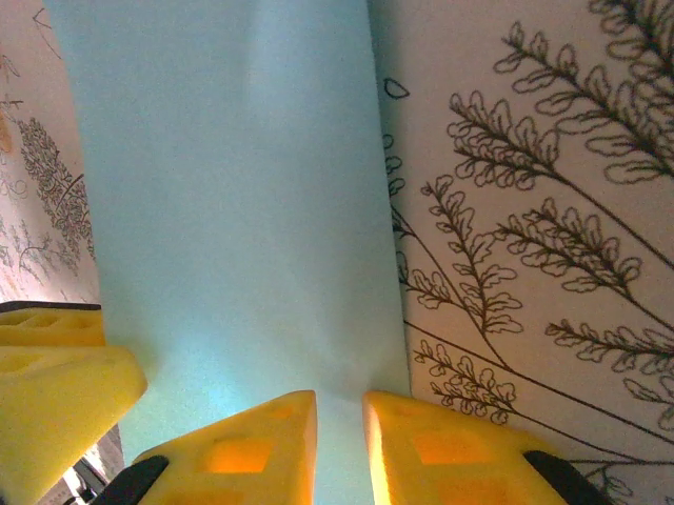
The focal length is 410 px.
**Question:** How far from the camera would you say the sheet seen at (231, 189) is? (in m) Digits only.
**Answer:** 0.087

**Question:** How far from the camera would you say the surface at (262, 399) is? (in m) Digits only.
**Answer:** 0.112

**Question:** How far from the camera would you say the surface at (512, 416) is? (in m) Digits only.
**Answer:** 0.069

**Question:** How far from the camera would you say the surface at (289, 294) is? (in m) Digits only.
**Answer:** 0.089

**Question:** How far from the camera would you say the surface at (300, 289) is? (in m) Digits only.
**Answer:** 0.086

